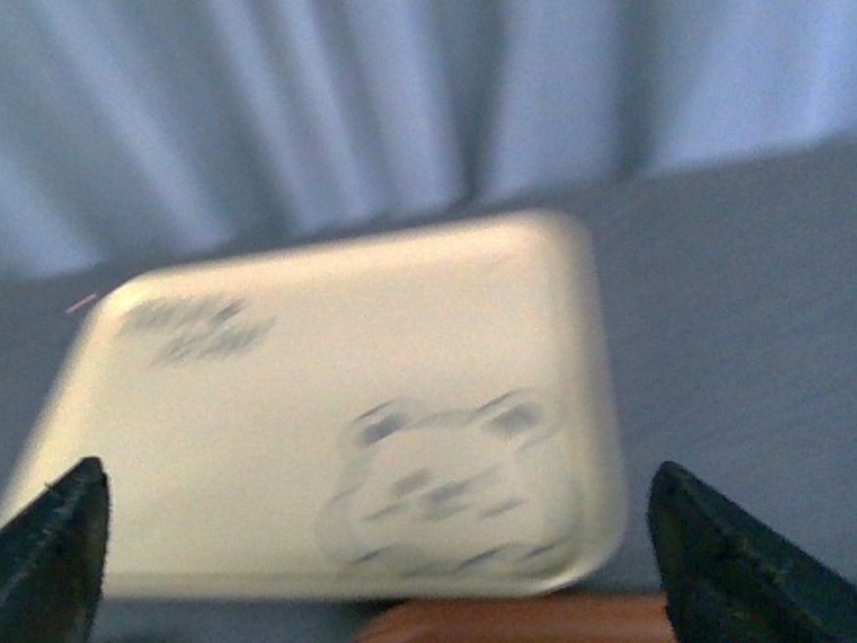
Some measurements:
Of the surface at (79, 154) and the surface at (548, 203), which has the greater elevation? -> The surface at (79, 154) is higher.
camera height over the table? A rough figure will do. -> The camera is at 31 centimeters.
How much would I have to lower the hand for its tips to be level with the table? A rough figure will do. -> The drop is 22 centimeters.
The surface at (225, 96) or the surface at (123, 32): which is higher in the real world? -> The surface at (123, 32) is higher.
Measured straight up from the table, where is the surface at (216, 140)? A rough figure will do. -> It's 7 centimeters up.
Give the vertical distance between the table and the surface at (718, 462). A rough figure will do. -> Its height is 0 centimeters.
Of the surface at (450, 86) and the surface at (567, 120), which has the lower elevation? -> The surface at (567, 120) is lower.
